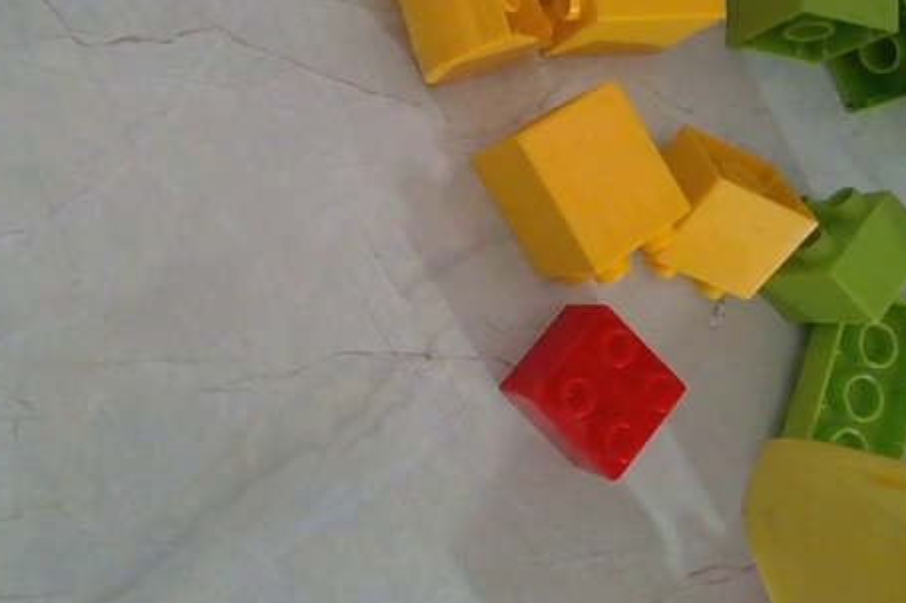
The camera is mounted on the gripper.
Is the red lego seen at column 590, row 385 less than 7.4 centimeters from where the fingers end?

No.

Quick one: is the green lego seen at column 811, row 6 leftward of the tool tip?

No.

my fingertips and the yellow lego seen at column 582, row 186, less than 5 centimeters apart?

No.

Would the hand remain short of the green lego seen at column 811, row 6 following a 20 centimeters forward move along its axis?

No.

